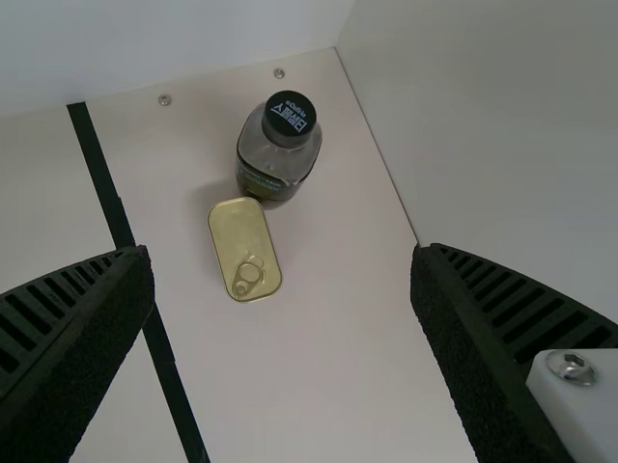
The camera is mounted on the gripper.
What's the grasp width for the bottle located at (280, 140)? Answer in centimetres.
It measures about 6.4 cm.

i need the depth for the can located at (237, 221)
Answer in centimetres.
Looks like 36.8 cm.

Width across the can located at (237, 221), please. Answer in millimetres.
Close to 53 mm.

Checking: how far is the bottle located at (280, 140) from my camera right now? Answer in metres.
Around 0.279 m.

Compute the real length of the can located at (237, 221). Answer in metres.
around 0.098 m

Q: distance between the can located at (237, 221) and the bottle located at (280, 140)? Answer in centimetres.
Best guess: 11.6 cm.

